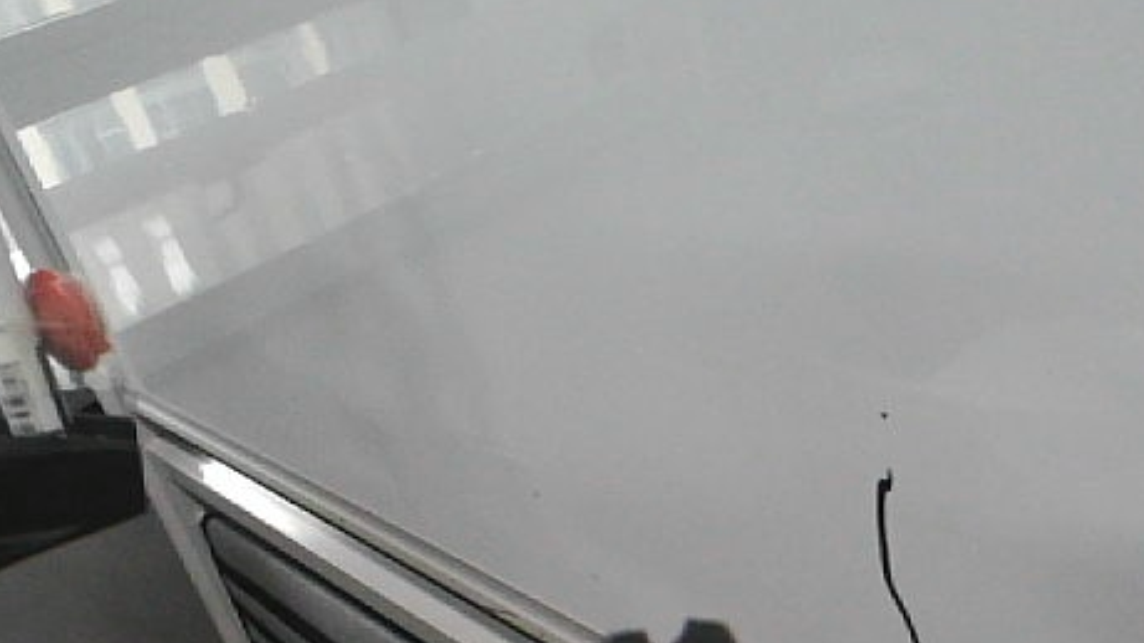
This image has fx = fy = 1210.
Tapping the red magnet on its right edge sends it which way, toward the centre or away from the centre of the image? Away from the centre
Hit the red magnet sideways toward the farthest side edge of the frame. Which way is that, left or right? Right
